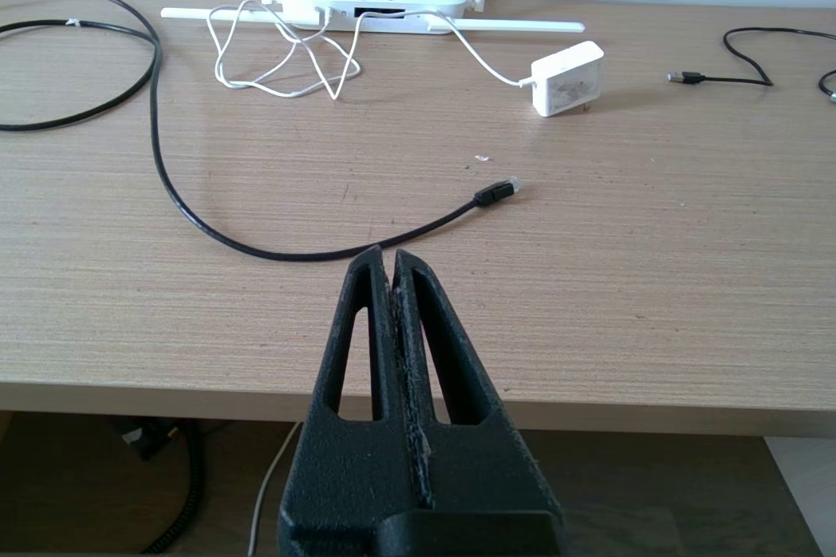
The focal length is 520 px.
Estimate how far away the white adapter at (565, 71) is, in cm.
51.1
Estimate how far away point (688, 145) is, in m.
0.482
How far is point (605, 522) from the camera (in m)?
0.953
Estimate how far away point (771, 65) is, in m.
0.570
